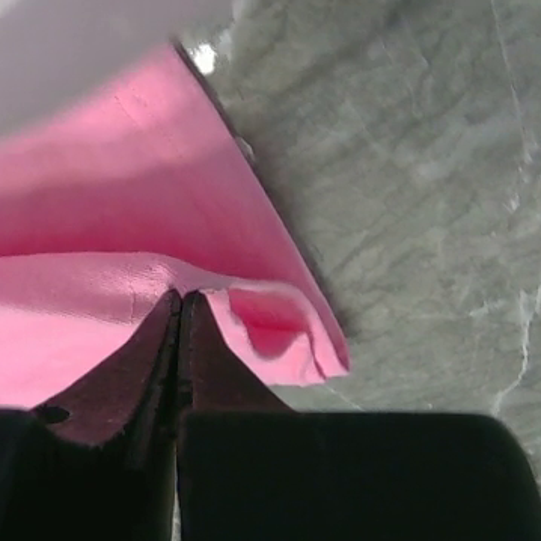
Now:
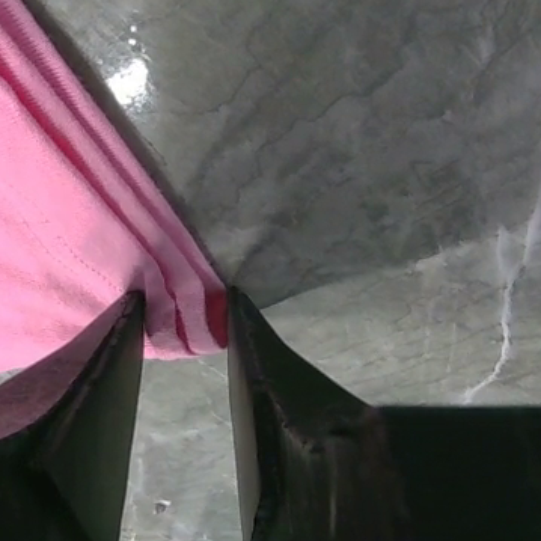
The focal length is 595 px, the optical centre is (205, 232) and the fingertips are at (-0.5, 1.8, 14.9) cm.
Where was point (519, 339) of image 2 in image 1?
[533, 357]
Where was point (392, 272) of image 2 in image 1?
[454, 317]
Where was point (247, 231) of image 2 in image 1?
[366, 295]
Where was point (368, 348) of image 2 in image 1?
[434, 366]
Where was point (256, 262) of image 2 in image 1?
[368, 313]
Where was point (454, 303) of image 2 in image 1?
[492, 336]
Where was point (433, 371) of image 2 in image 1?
[476, 380]
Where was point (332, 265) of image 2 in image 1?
[416, 314]
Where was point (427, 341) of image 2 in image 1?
[473, 360]
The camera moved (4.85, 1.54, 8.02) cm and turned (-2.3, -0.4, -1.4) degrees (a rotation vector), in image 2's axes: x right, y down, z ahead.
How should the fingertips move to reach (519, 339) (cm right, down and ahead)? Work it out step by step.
Same point in image 1: (533, 357)
Lens distortion: small, but the point shifts too little to triangulate reliably
Estimated depth ~ 14.3 cm
Right of the camera = (x - centre x) * depth / focal length = (519 - 205) * 14.3 / 595 = 7.5 cm
Down from the camera = (y - centre y) * depth / focal length = (339 - 232) * 14.3 / 595 = 2.6 cm
Offset = (right, down, depth) - fingertips = (7.5, 2.6, 14.3) - (-0.5, 1.8, 14.9) = (8.0, 0.8, -0.6) cm
Is that point where the fingertips would close? no
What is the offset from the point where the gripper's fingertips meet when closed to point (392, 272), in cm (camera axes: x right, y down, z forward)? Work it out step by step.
Same point in image 1: (454, 317)
Lens distortion: small
Without the rotation = (454, 317) rotated by (2.3, 0.4, 1.4) degrees = (456, 299)
Shift in x = 456 - 392 = 64 px
Pixels from centre = 456 - 205 = 251 px
Depth = (focal length * move right - pixels from centre * move ahead) / shift = (595 * 4.85 - 251 * 8.02) / 64 = (2885.75 - 2013.02) / 64 = 872.73 / 64 = 13.6 cm
Right of the camera = (x - centre x) * depth / focal length = (392 - 205) * 13.6 / 595 = 4.3 cm
Down from the camera = (y - centre y) * depth / focal length = (272 - 232) * 13.6 / 595 = 0.9 cm
Offset = (right, down, depth) - fingertips = (4.3, 0.9, 13.6) - (-0.5, 1.8, 14.9) = (4.8, -0.9, -1.3) cm
Is that point where the fingertips would close? maybe
